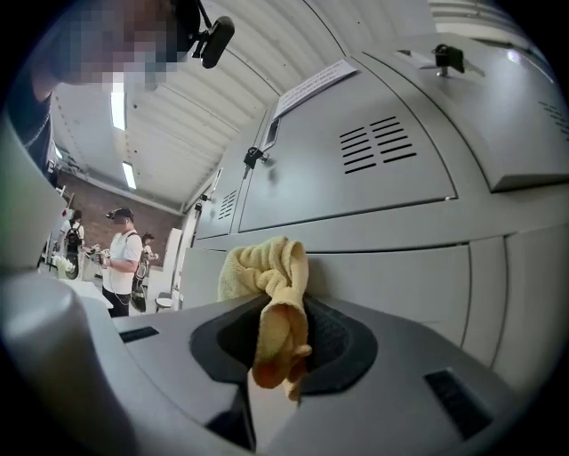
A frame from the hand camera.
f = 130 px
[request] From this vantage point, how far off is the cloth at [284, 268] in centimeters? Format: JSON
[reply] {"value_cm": 10.5}
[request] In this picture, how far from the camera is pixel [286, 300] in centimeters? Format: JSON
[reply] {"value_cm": 8.5}
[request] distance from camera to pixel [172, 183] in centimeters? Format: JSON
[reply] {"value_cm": 278.8}
